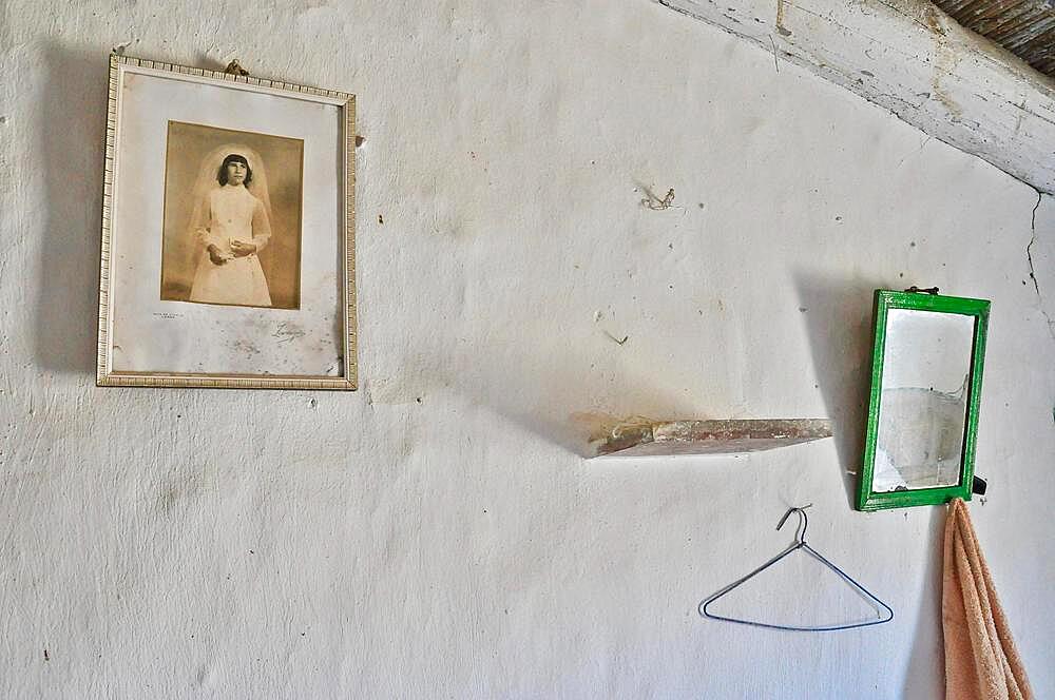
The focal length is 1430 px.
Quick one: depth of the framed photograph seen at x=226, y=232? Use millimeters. Close to 2537 mm.
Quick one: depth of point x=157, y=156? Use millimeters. Close to 2502 mm.
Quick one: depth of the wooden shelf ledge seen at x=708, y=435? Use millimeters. Close to 2696 mm.
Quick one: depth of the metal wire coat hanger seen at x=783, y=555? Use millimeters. Close to 3045 mm.
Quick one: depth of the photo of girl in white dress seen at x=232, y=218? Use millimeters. Close to 2543 mm.
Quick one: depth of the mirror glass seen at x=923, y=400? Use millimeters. Close to 3222 mm.
